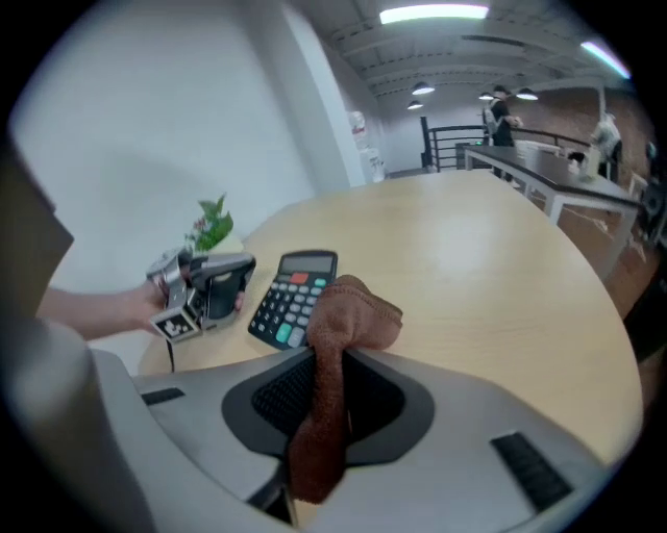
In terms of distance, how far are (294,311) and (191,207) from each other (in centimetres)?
62.6

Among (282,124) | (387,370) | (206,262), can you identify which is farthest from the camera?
(282,124)

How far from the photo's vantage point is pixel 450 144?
234.5cm

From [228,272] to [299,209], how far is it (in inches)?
20.66

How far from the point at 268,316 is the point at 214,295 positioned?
107 mm

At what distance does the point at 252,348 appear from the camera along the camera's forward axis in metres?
0.201

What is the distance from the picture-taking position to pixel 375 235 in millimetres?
310

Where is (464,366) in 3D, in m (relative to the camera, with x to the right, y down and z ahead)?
(0.120, 0.093, 0.101)

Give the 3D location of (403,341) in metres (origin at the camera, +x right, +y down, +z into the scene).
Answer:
(0.075, 0.081, 0.145)

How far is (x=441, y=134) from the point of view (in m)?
2.210

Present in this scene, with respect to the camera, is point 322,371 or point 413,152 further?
point 413,152

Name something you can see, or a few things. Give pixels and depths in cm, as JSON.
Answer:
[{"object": "brown terry cloth", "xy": [343, 313], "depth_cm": 11.0}]

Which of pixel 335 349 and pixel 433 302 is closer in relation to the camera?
pixel 335 349

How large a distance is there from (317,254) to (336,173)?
113.9 centimetres

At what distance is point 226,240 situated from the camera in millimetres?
476

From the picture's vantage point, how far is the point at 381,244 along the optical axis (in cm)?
28.2

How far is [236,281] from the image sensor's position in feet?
0.799

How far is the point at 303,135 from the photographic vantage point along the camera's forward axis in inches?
38.37
